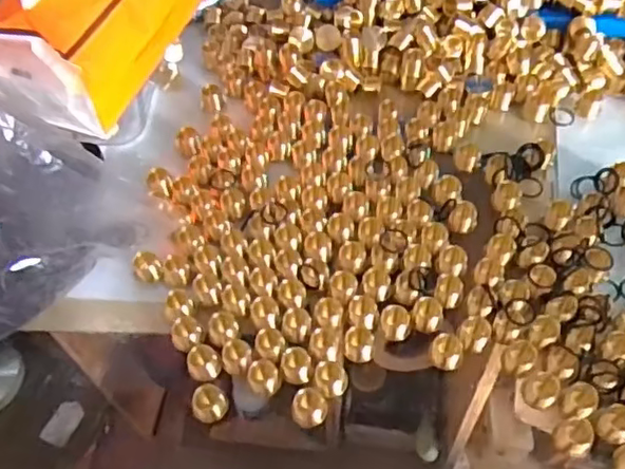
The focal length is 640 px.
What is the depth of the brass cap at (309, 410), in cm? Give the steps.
Endpoints: (309, 386), (309, 429)
Physical size ≈ 2.6 cm
Size in the image = 429 - 386 = 43 px
Distance from the camera = focal length × physical size / size in the image = 640 × 2.6 / 43 = 38.7 cm
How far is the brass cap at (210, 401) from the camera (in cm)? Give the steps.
Endpoints: (209, 383), (209, 424)
Physical size ≈ 2.5 cm
Size in the image = 424 - 383 = 41 px
Distance from the camera = focal length × physical size / size in the image = 640 × 2.5 / 41 = 39.0 cm
